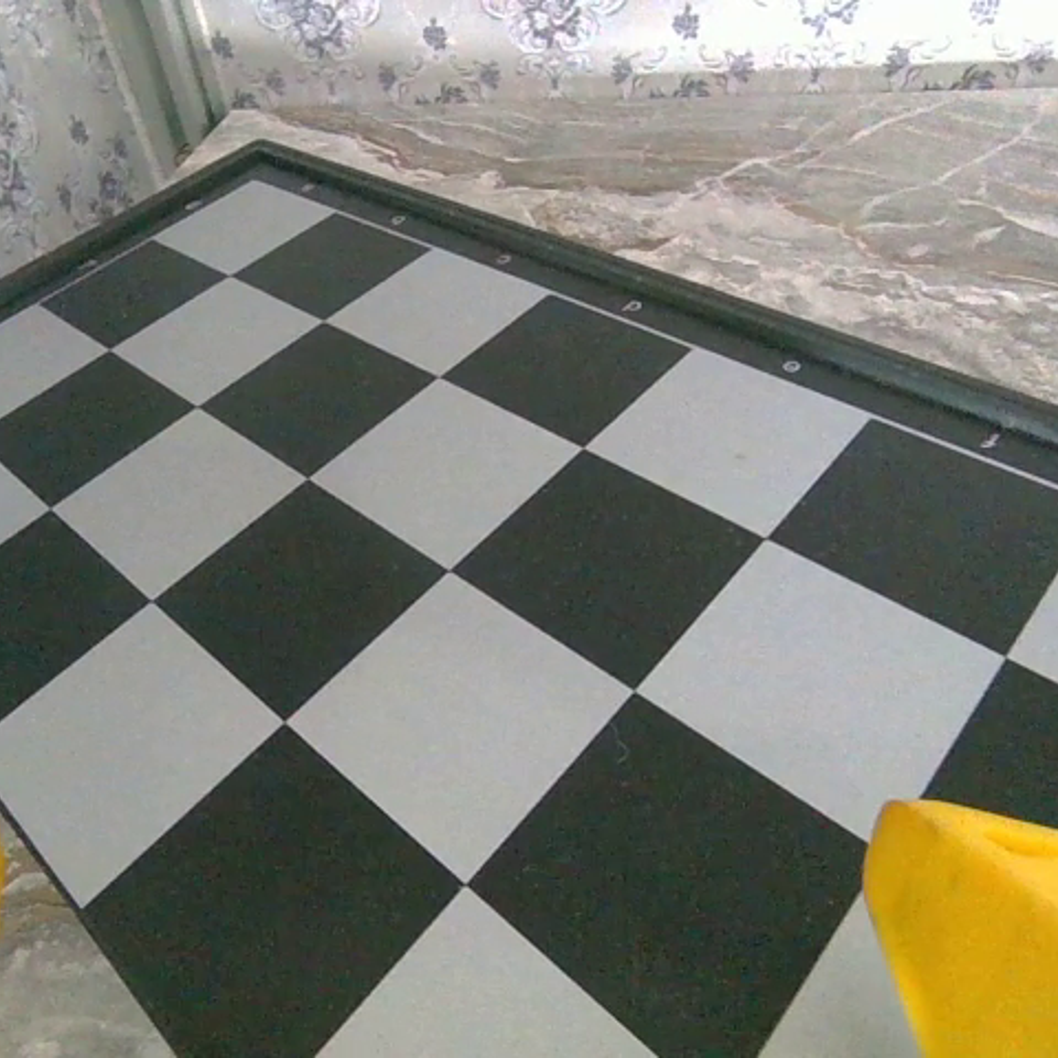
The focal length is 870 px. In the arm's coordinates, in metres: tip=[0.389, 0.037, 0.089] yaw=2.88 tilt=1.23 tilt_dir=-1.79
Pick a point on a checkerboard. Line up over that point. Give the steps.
Checkerboard: at (446, 649)
Spot straight below the gripper: (454, 952)
Gap right in the picture ≈ -0.001 m
Gap up in the picture ≈ 0.049 m
Picture right, in the arm's axes = (cos(yaw), sin(yaw)) = (cos(2.88), sin(2.88)) = (-0.966, 0.259)
Picture up, in the arm's axes = (-sin(yaw), cos(yaw)) = (-0.259, -0.966)
Move = gap right · picture right + gap up · picture up = -0.001 · (-0.966, 0.259) + 0.049 · (-0.259, -0.966) = (-0.012, -0.048) m
Goal = tip + move = (0.389, 0.037) + (-0.012, -0.048) = (0.377, -0.011) m
Distance to move = √((-0.012)² + (-0.048)²) = 0.049 m
Already lined up (within 0.02 m)? 0.049 ≥ 0.02, so no
